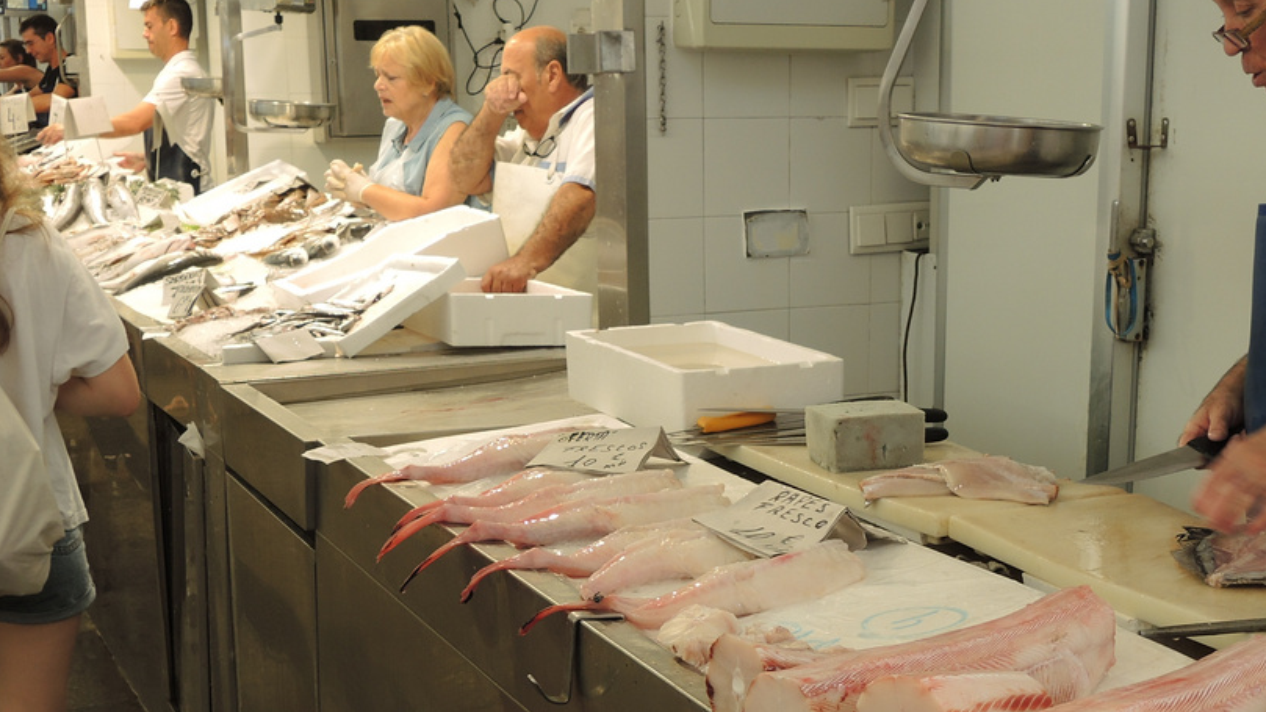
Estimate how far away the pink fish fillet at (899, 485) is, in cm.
276.8
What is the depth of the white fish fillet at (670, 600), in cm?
211.7
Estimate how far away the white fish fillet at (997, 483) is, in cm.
275.4
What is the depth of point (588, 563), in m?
2.297
